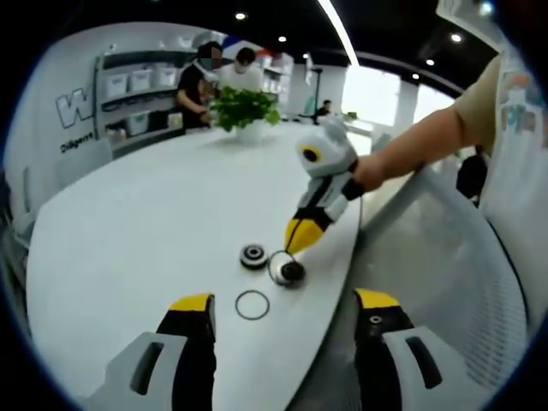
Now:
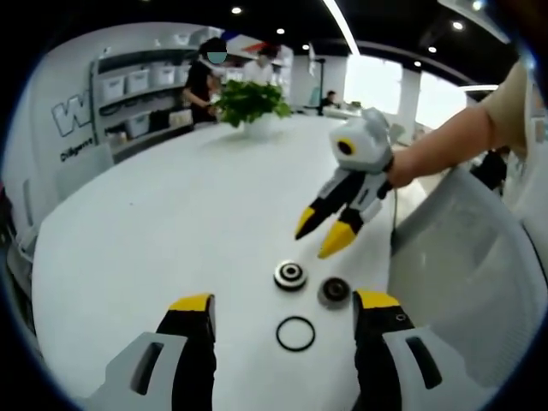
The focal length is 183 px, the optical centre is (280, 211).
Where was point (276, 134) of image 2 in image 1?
[266, 139]
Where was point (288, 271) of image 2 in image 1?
[252, 252]
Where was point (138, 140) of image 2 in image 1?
[136, 139]
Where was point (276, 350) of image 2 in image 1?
[235, 318]
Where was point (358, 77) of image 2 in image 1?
[356, 88]
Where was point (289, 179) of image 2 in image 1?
[270, 179]
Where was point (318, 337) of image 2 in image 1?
[271, 309]
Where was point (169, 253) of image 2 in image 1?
[156, 235]
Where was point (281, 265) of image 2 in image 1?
[246, 246]
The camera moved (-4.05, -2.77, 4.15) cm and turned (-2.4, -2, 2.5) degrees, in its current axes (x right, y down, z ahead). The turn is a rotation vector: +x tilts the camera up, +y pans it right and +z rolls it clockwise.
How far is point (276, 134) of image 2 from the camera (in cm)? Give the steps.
Match in image 1: (266, 139)
Lens distortion: small
Without the rotation = (266, 139) rotated by (2.4, 2, -2.5) degrees = (269, 131)
Disparity in x = 269 - 276 = -7 px, too small to triangulate
Depth by eye: about 91.9 cm
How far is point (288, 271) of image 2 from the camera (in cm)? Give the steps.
Match in image 1: (252, 252)
Lens distortion: small
Without the rotation = (252, 252) rotated by (2.4, 2, -2.5) degrees = (260, 245)
Disparity in x = 260 - 288 = -28 px
Pixels from centre = 260 - 280 = -20 px
Depth = (focal length * move right - pixels from centre * move ahead) / disparity = (183 * (-4.05) - (-20) * 4.15) / (-28) = (-741.15 - (-83)) / (-28) = -658.15 / (-28) = 23.5 cm
